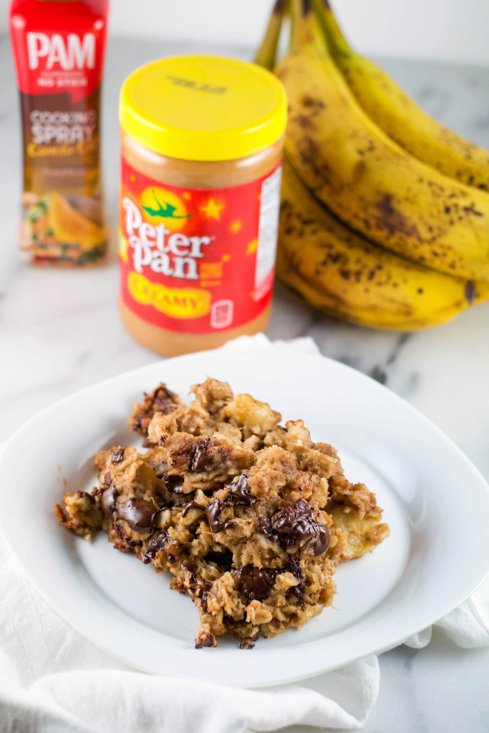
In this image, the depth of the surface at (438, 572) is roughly 50.9 cm.
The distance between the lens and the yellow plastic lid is 58.6 cm.
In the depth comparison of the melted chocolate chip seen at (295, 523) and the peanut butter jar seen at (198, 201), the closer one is the melted chocolate chip.
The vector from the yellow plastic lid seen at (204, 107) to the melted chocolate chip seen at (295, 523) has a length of 21.8 cm.
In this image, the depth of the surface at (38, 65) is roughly 63.9 cm.
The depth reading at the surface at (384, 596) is 51.2 cm.
